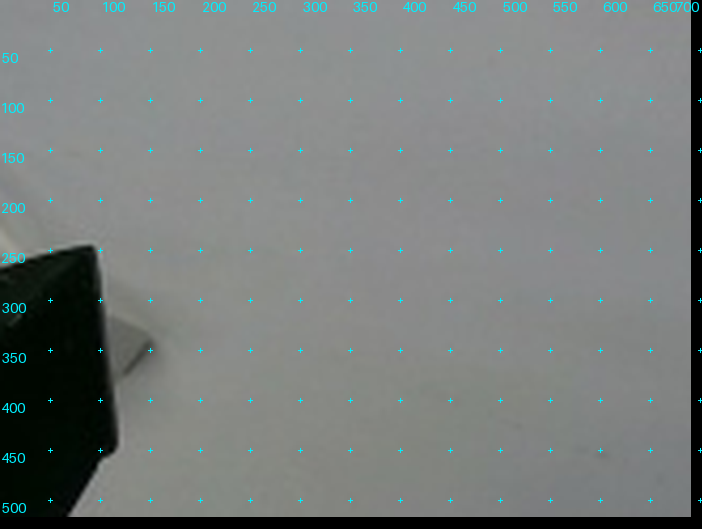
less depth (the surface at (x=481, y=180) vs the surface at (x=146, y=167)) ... The surface at (x=481, y=180)
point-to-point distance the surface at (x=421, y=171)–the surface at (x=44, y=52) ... 230 millimetres
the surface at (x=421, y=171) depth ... 324 millimetres
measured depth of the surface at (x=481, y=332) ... 263 millimetres
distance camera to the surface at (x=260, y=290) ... 298 millimetres
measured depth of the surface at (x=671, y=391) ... 233 millimetres
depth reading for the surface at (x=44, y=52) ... 458 millimetres
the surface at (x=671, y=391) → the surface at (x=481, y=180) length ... 109 millimetres
